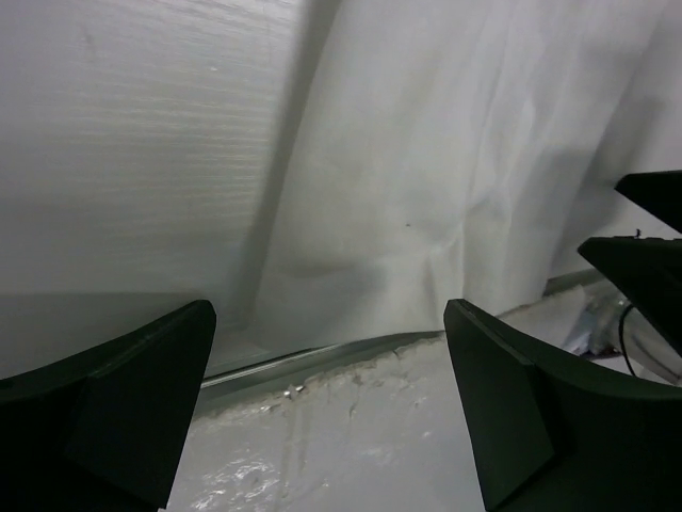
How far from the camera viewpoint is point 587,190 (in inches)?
10.73

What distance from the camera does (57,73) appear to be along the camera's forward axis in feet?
0.30

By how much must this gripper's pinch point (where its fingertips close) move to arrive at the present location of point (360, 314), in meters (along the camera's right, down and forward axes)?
(0.015, 0.009, 0.044)

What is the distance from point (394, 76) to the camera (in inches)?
5.58

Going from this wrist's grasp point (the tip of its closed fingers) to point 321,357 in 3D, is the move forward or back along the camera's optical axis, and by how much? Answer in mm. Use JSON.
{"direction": "forward", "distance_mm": 45}

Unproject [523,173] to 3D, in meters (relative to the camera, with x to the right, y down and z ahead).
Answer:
(0.093, -0.044, 0.212)

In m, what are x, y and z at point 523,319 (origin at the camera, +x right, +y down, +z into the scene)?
(0.131, 0.044, 0.296)

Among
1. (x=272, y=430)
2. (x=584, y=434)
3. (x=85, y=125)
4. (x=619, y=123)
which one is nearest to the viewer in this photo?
(x=584, y=434)

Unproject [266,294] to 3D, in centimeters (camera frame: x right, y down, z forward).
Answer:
(-2.8, 1.4, 15.7)

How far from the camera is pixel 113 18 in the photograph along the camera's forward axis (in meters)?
0.09

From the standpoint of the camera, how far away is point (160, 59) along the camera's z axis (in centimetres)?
10.2

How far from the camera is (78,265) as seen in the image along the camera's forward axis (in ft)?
0.37

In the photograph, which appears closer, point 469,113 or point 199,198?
point 199,198

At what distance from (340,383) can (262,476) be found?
0.06 meters

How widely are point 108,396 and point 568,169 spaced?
247 millimetres

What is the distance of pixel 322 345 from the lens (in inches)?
7.46

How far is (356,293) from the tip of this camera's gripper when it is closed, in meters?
0.04

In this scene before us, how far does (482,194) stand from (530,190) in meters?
0.04

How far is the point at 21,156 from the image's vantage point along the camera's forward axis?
0.10 m

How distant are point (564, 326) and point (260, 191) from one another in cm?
30.9

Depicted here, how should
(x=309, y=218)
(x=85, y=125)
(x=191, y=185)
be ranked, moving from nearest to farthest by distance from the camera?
(x=85, y=125) → (x=191, y=185) → (x=309, y=218)

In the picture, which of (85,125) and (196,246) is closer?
(85,125)

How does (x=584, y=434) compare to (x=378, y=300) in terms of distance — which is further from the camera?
(x=378, y=300)

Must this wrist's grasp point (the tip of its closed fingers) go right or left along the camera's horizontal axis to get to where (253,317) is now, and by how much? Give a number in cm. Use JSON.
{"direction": "left", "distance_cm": 2.8}

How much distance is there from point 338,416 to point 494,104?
0.556 feet

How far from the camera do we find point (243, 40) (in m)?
0.11

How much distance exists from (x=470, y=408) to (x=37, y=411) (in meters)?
0.10
